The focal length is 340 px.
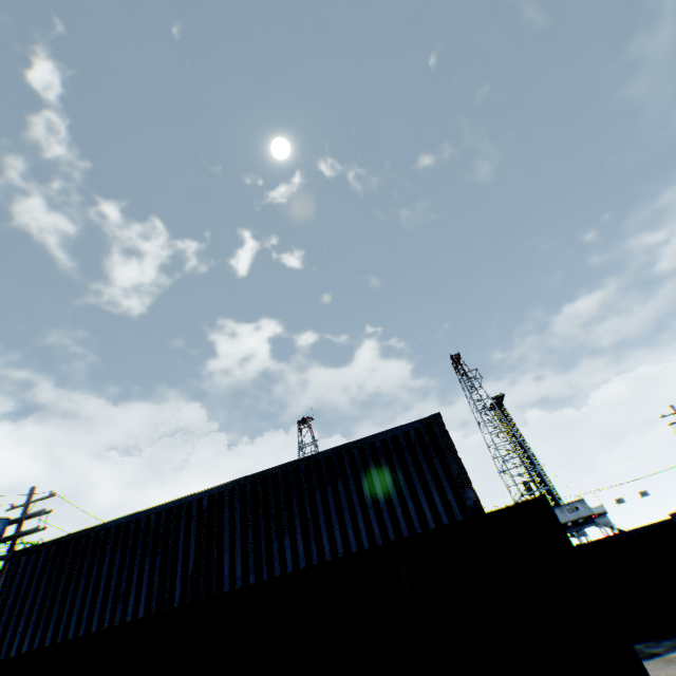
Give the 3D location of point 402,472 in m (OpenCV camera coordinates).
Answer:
(1.53, 3.18, 7.98)

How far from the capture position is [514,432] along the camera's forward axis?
5047 centimetres

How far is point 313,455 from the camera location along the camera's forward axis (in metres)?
8.80

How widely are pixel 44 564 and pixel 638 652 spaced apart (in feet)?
57.5

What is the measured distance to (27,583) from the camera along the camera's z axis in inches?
345

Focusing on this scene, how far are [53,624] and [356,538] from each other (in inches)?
297

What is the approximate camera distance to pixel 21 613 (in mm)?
8375

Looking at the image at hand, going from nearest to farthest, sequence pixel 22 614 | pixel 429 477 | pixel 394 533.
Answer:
pixel 394 533 → pixel 429 477 → pixel 22 614

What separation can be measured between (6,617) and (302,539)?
7.81 metres

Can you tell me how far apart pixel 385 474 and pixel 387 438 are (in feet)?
2.87

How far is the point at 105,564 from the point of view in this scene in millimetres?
8531

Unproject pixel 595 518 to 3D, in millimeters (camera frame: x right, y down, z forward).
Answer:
(30461, 21329, 40031)

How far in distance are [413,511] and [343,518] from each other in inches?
62.4

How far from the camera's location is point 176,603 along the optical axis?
7582 millimetres

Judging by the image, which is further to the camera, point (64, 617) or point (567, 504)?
point (567, 504)

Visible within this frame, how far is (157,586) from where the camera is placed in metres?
7.90

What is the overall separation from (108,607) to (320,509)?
545 centimetres

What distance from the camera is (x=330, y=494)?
26.6 ft

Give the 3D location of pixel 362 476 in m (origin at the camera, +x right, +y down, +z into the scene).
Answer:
(0.60, 3.35, 8.16)

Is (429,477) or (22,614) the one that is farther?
(22,614)

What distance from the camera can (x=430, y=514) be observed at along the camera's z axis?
732 cm

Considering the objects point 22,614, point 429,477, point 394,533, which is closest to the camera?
point 394,533

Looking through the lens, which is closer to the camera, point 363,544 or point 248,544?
point 363,544
